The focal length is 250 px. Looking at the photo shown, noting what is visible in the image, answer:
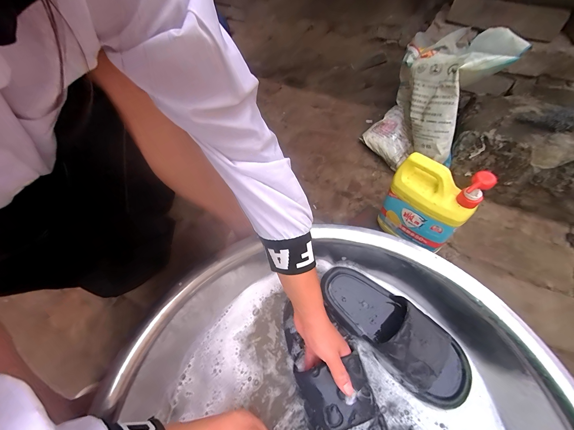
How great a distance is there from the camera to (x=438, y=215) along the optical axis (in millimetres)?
449

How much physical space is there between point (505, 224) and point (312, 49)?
1.088m

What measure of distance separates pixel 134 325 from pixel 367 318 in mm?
485

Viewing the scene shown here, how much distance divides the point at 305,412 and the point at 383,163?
651 millimetres

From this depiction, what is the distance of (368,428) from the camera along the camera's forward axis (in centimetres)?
37.0

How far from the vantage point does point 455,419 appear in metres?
0.362

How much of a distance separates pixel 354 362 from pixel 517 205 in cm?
56.6

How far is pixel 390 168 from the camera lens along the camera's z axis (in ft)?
2.418

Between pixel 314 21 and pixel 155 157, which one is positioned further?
pixel 314 21

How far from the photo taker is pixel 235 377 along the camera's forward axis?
0.427 meters

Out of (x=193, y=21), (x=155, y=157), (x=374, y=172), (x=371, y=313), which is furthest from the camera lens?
(x=374, y=172)

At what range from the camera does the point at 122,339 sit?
0.519 m

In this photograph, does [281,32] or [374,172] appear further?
[281,32]

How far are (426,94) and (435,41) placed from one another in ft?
0.493

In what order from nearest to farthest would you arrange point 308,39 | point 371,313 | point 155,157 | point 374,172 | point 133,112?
point 133,112
point 155,157
point 371,313
point 374,172
point 308,39

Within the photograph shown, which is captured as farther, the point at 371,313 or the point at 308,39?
the point at 308,39

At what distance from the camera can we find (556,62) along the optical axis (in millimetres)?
564

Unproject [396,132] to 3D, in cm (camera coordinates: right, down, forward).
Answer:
(30.9, -23.2, 70.1)

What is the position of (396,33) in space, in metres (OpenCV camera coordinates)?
(0.474, -0.786, 1.078)

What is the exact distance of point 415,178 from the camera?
468mm

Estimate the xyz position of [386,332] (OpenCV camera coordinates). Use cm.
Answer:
(16.9, 20.0, 42.3)

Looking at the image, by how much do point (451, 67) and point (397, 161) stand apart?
23.6 centimetres

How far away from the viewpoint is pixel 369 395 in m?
0.368
